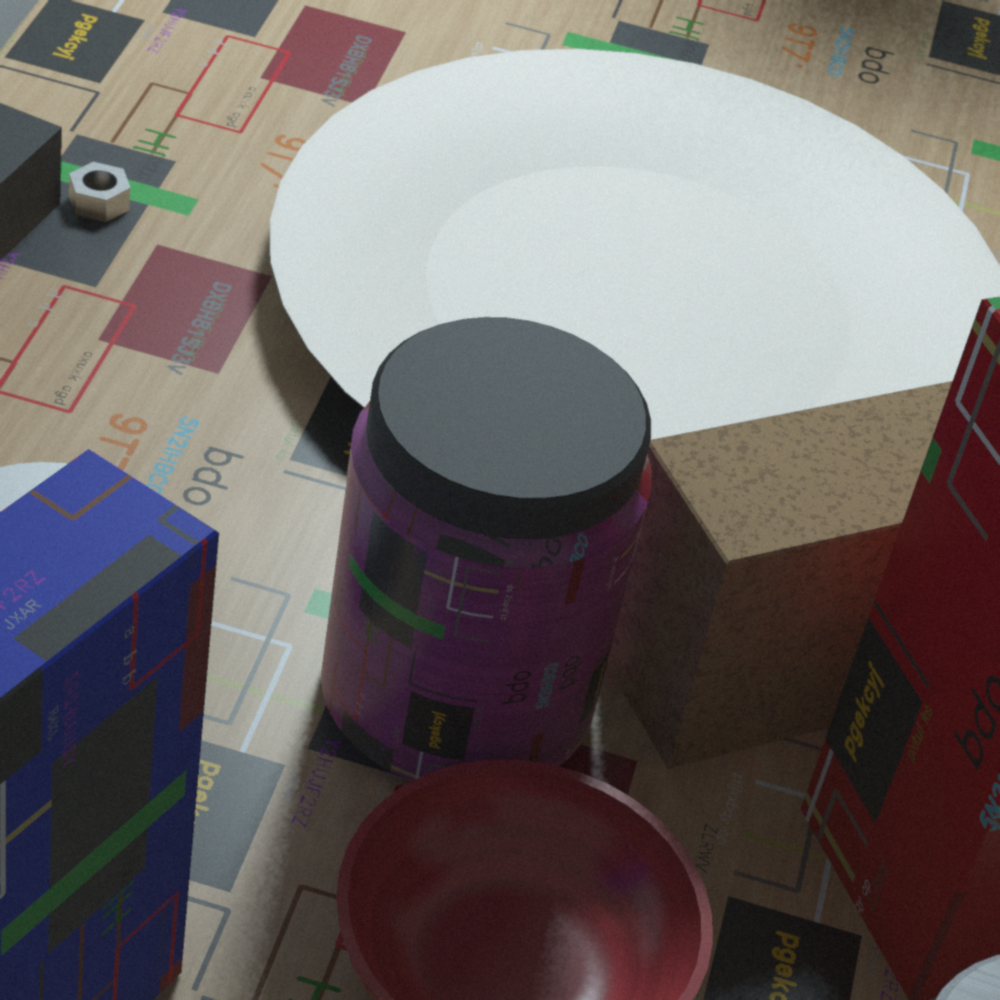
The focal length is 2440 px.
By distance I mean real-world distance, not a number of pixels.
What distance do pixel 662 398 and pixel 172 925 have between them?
289mm

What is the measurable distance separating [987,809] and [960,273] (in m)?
0.319

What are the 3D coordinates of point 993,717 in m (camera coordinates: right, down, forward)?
(0.122, 0.054, 0.602)

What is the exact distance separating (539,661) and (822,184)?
32.9 cm

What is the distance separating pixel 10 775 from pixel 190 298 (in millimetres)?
357

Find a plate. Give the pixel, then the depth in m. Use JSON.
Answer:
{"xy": [630, 233], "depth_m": 0.893}

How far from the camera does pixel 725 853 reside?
695 millimetres

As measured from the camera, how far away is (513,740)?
2.226ft

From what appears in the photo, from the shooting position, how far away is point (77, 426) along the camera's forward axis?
0.784 metres

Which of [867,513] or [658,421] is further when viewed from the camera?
[658,421]

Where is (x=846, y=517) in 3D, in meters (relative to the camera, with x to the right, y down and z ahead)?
(0.096, 0.005, 0.675)

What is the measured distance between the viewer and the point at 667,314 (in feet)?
2.828

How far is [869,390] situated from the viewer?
84.1 cm

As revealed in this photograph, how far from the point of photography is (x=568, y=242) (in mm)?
884

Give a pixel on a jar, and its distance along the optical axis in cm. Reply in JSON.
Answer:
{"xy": [484, 546], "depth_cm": 62.8}

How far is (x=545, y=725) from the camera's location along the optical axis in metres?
0.680

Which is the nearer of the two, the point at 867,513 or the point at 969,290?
the point at 867,513

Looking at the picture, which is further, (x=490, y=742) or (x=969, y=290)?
(x=969, y=290)

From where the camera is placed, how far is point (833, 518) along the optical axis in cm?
67.4
